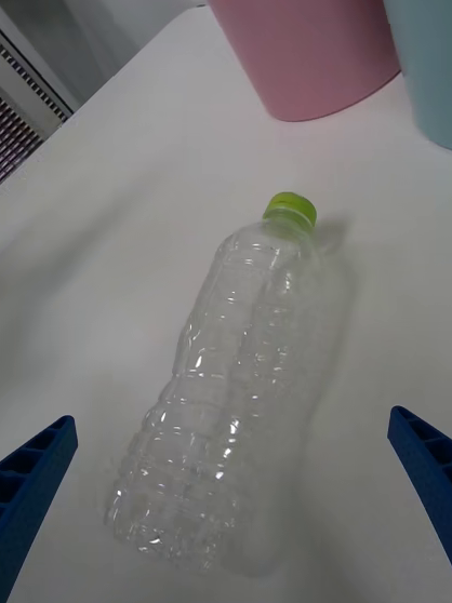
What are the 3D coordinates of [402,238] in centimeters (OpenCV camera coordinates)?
(10.5, -3.8, 25.2)

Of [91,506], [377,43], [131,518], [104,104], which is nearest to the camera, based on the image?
[131,518]

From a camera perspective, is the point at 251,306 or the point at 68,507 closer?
the point at 251,306

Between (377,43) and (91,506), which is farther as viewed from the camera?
(377,43)

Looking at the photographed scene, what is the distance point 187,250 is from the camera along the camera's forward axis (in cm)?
35.7

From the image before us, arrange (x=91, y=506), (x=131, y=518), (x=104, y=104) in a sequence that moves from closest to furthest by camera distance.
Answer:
(x=131, y=518) < (x=91, y=506) < (x=104, y=104)

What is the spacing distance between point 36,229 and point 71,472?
0.373 m

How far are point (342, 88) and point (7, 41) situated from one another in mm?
3109

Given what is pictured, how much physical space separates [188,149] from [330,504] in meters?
0.381

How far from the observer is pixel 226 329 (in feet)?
0.688

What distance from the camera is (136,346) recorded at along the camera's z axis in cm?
32.2

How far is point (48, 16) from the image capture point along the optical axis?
1600mm

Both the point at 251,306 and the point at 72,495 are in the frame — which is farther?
the point at 72,495

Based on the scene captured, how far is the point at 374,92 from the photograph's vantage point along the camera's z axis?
1.134 feet

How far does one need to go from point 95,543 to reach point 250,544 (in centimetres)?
10.1

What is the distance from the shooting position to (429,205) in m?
0.255

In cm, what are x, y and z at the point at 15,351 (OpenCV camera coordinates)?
(-20.3, 4.9, 41.0)

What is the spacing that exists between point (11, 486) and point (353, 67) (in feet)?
1.167

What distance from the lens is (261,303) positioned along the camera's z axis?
0.706 ft

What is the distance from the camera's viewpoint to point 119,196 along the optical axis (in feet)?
1.585

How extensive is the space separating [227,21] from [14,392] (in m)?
0.357

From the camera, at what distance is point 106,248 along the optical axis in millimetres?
431

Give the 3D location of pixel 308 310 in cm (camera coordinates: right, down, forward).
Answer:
(4.9, 0.5, 25.5)
